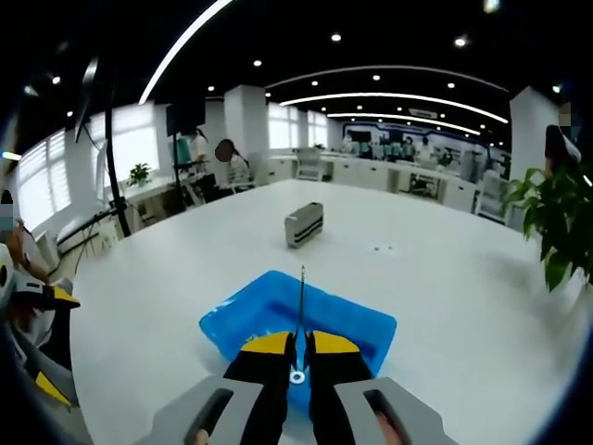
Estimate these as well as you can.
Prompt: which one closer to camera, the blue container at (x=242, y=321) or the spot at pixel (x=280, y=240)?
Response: the blue container at (x=242, y=321)

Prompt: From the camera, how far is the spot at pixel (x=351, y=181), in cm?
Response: 252.5 cm

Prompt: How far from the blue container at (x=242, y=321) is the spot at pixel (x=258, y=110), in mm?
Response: 4490 mm

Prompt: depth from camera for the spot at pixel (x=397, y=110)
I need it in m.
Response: 4.296 m

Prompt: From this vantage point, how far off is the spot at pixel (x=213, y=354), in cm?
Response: 18.4 cm

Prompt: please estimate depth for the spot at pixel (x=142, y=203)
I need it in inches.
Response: 111.7 in

